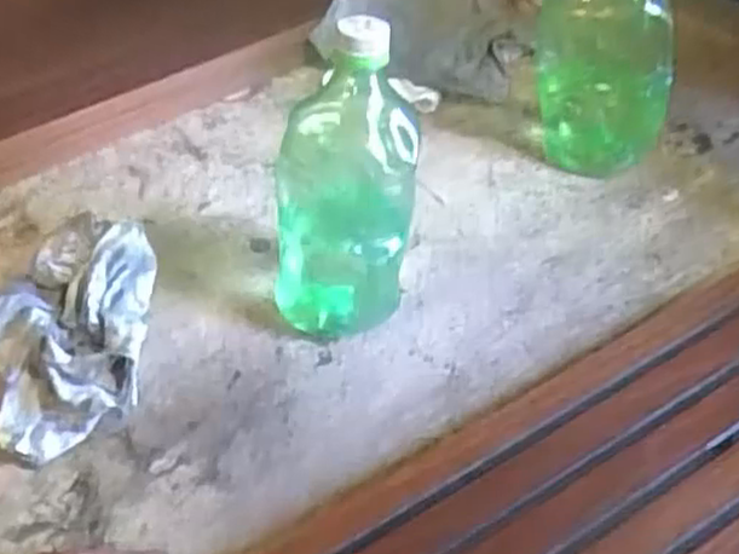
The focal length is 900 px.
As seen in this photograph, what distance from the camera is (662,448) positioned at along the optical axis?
20.41 inches

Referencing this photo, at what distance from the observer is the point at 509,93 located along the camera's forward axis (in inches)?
31.40

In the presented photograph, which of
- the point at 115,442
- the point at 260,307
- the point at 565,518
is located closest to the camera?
the point at 565,518

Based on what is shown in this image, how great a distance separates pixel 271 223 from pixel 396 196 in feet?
0.59

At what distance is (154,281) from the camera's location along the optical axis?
2.042 feet

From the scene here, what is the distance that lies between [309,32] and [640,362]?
47.9 cm

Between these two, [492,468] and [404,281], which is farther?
[404,281]

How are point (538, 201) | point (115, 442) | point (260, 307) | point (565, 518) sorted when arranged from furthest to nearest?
point (538, 201)
point (260, 307)
point (115, 442)
point (565, 518)

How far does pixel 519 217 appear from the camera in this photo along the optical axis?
694 millimetres

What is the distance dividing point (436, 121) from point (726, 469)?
0.40 m

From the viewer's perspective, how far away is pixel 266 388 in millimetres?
579

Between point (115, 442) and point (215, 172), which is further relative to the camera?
point (215, 172)

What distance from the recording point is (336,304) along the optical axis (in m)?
0.60

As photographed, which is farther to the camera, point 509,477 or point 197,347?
point 197,347

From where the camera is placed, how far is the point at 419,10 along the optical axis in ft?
2.93

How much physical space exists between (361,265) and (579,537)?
0.21 m

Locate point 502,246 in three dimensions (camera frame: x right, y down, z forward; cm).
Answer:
(9.8, -2.3, 67.2)

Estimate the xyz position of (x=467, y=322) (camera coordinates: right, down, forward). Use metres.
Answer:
(0.066, 0.031, 0.612)

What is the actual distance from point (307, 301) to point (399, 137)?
0.433 ft

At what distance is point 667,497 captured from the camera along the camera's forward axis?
19.56 inches

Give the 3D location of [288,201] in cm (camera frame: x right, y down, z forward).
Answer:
(-5.3, -4.9, 58.6)

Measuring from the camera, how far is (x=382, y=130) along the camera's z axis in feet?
1.70

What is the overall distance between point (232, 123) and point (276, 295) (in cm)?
25.3
